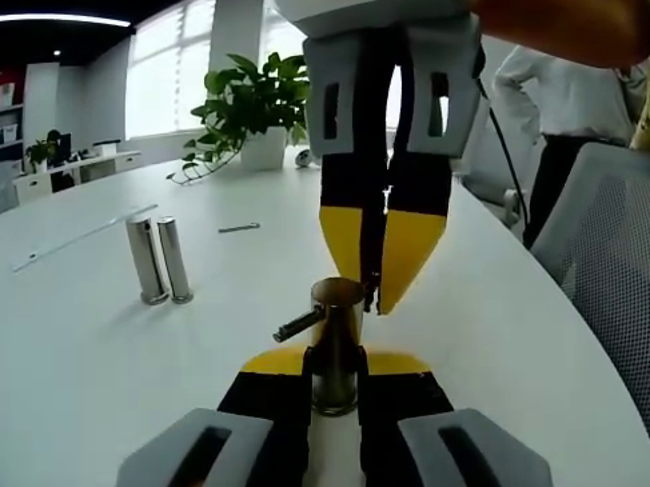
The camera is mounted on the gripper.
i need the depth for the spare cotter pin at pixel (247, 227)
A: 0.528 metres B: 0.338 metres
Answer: B
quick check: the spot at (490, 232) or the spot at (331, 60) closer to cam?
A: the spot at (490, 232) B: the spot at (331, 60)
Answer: B
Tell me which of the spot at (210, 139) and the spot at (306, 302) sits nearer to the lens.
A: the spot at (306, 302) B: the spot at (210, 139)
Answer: A
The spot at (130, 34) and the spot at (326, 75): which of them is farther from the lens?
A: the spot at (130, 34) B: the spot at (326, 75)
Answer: A
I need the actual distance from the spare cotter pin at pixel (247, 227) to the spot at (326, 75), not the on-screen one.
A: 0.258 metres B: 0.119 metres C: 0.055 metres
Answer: A
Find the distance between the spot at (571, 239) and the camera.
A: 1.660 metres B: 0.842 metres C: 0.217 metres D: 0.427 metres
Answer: C
